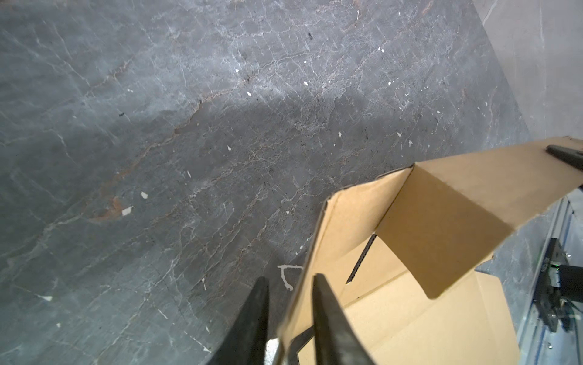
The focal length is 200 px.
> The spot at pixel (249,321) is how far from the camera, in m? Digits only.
0.070
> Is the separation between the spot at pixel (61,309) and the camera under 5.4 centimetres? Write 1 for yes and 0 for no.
0
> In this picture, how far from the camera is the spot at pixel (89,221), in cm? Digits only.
13.7
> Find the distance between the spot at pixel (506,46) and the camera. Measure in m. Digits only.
0.553
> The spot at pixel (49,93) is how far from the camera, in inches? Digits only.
5.5
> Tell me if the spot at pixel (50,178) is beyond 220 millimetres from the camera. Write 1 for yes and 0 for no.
0
